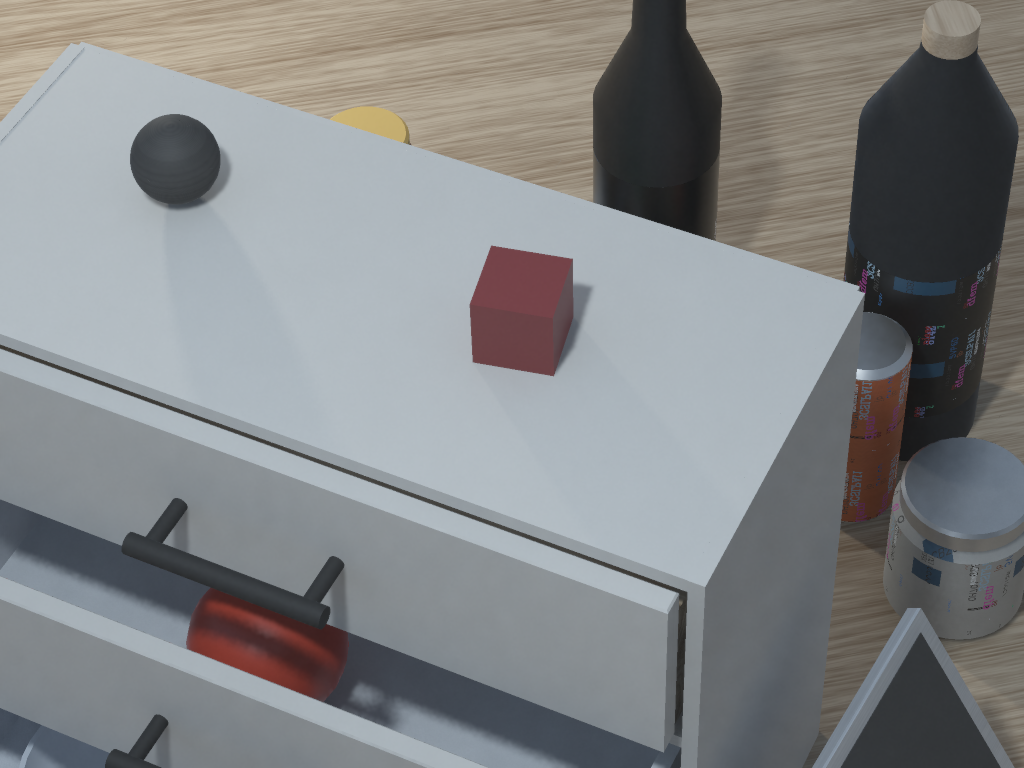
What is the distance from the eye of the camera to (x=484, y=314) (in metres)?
1.170

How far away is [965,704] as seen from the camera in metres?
1.333

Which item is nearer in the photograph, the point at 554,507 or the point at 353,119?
the point at 554,507

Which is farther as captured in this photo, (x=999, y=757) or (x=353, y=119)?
(x=353, y=119)

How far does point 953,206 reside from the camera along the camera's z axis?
57.19 inches

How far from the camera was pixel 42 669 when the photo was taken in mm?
1302

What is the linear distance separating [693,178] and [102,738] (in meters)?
0.493

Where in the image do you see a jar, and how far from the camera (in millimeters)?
[958, 537], 1452 millimeters

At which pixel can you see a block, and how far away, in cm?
(522, 310), 116.4 cm

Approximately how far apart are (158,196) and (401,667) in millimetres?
282

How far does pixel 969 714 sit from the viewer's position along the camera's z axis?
133.4 cm

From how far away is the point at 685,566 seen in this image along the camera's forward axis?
3.655ft

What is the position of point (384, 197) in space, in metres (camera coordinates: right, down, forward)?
(-0.061, -0.089, 1.269)

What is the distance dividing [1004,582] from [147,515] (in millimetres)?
509

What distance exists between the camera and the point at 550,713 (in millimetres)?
1341

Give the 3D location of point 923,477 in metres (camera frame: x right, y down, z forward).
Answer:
(0.229, 0.052, 1.479)

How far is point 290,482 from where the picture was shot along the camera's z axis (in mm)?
1170

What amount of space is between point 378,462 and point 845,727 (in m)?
0.275

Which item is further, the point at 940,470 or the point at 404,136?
the point at 404,136
